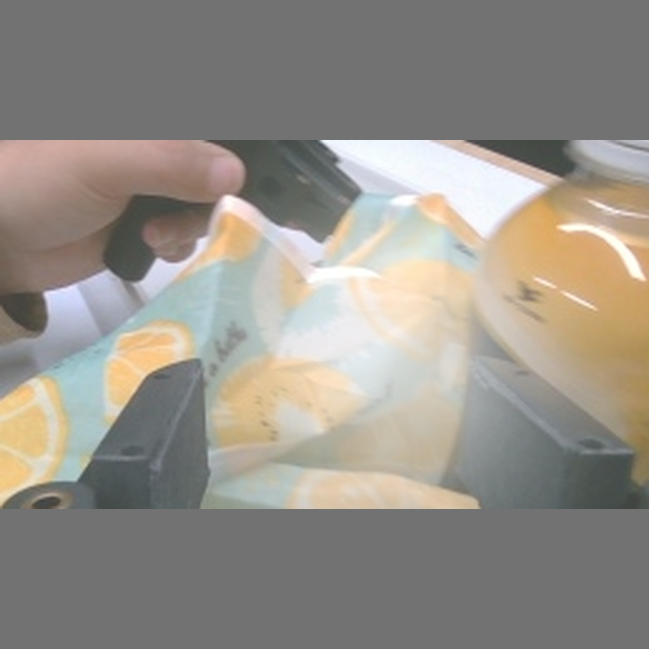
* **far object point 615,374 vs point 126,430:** point 615,374
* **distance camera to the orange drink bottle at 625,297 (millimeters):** 109
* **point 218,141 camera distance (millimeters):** 206
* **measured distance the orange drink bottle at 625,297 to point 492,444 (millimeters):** 44
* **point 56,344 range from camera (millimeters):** 313
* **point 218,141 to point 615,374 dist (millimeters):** 156
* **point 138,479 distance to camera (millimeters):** 67
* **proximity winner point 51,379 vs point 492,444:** point 492,444
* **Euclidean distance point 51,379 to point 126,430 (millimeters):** 69
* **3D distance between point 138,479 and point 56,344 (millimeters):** 280
